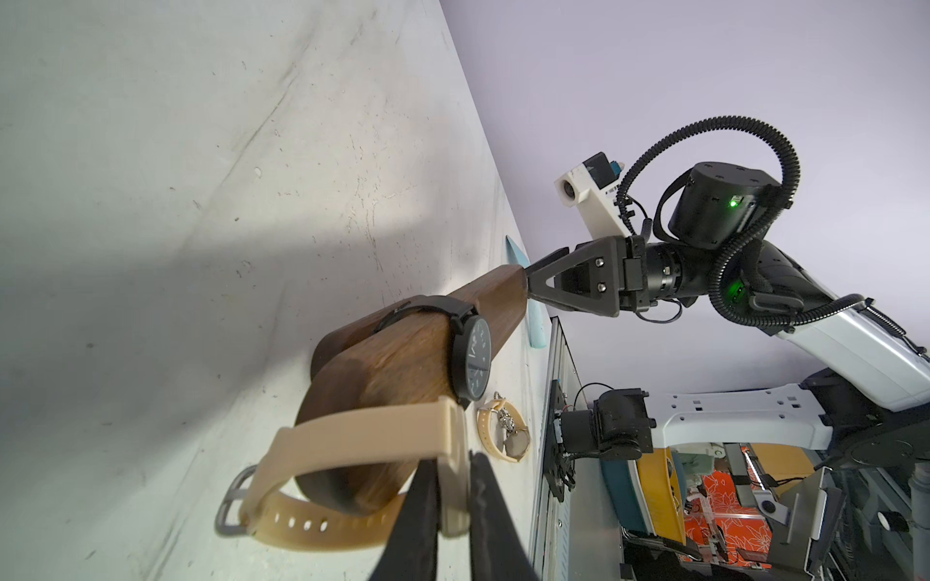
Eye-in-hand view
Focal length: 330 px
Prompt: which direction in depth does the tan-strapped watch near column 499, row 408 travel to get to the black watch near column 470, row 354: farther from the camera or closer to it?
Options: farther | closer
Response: closer

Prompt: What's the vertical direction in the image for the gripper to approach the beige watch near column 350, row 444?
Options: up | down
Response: up

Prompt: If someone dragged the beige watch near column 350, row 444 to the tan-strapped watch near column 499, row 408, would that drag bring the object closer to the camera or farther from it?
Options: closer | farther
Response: farther

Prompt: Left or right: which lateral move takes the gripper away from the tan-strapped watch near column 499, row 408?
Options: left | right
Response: left

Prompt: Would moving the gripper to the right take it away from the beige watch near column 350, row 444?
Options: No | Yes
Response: Yes

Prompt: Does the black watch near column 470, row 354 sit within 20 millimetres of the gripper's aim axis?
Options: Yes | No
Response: Yes

